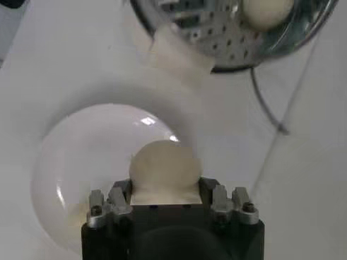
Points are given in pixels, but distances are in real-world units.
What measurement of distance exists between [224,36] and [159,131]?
215mm

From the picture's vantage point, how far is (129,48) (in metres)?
0.472

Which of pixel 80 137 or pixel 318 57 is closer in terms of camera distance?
pixel 80 137

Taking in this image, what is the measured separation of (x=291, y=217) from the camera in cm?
57.6

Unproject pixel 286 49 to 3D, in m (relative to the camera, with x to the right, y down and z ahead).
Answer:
(0.154, -0.110, 0.328)

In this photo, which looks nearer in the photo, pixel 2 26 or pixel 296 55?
pixel 296 55

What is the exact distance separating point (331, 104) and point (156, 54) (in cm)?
50.6

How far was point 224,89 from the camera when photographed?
1.752 ft

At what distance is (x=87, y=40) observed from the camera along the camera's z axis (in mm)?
449

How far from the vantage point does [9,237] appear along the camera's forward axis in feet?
1.419

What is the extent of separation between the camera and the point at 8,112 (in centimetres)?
41.9

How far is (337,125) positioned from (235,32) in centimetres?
40.7

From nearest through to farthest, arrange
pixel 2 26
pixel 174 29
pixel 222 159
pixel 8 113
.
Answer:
pixel 174 29 < pixel 8 113 < pixel 222 159 < pixel 2 26

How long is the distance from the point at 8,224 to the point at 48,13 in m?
0.414

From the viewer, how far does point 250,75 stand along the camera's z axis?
0.549m

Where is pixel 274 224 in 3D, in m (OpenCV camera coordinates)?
(0.241, 0.227, 0.568)

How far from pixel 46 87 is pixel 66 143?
0.113 metres

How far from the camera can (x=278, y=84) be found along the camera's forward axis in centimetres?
56.7

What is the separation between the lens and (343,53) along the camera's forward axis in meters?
0.598

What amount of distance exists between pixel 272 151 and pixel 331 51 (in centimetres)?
28.5

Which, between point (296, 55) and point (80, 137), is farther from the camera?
point (296, 55)

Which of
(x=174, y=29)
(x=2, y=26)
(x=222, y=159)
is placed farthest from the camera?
(x=2, y=26)

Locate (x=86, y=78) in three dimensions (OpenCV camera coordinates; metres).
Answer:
(-0.174, -0.103, 0.453)
